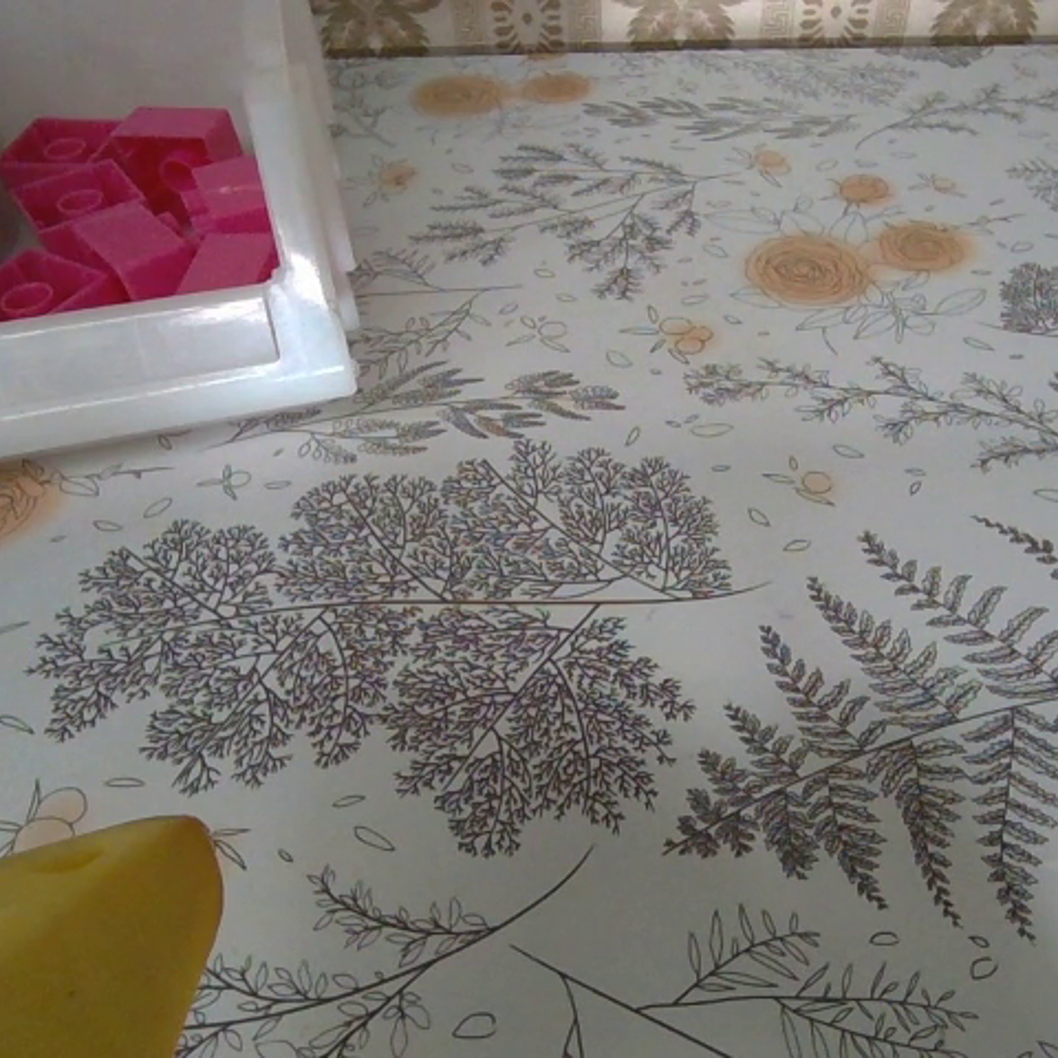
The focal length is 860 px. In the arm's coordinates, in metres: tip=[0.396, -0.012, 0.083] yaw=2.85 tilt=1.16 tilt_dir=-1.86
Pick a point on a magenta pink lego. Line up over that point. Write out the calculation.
Magenta pink lego: pixel (38, 285)
Going straight down, the gripper lands at: (648, 1007)
Gap right in the image ≈ -0.162 m
Gap up in the image ≈ 0.171 m
Image right, in the arm's axes = (cos(yaw), sin(yaw)) = (cos(2.85), sin(2.85)) = (-0.958, 0.287)
Image up, in the arm's axes = (-sin(yaw), cos(yaw)) = (-0.287, -0.958)
Move = gap right * image right + gap up * image up = -0.162 * (-0.958, 0.287) + 0.171 * (-0.287, -0.958) = (0.106, -0.210) m
Target = tip + move = (0.396, -0.012) + (0.106, -0.210) = (0.502, -0.222) m
Distance to move = sqrt(0.106^2 + (-0.210)^2) = 0.235 m
Lined up to begin with (within 0.02 m)? 0.235 >= 0.02, so no
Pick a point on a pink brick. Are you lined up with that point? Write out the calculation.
Pink brick: pixel (51, 144)
Going straight down, the gripper lands at: (648, 1007)
Gap right in the image ≈ -0.191 m
Gap up in the image ≈ 0.251 m
Image right, in the arm's axes = (cos(yaw), sin(yaw)) = (cos(2.85), sin(2.85)) = (-0.958, 0.287)
Image up, in the arm's axes = (-sin(yaw), cos(yaw)) = (-0.287, -0.958)
Move = gap right * image right + gap up * image up = -0.191 * (-0.958, 0.287) + 0.251 * (-0.287, -0.958) = (0.111, -0.295) m
Target = tip + move = (0.396, -0.012) + (0.111, -0.295) = (0.507, -0.307) m
Distance to move = sqrt(0.111^2 + (-0.295)^2) = 0.315 m
Lined up (within 0.02 m)? 0.315 >= 0.02, so no
